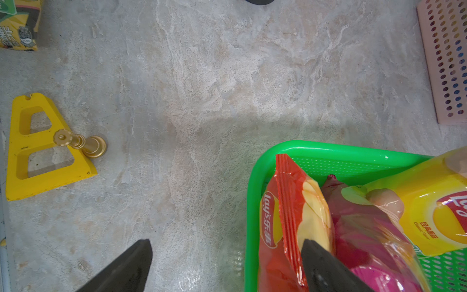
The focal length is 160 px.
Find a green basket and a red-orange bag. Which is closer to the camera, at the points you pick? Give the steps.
Green basket: pixel (359, 165), depth ≈ 23.1 cm
Red-orange bag: pixel (292, 201), depth ≈ 11.6 cm
Comparison: 11.6 < 23.1
Closer: red-orange bag
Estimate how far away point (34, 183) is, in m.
0.212
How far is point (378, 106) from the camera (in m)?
0.367
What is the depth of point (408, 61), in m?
0.405
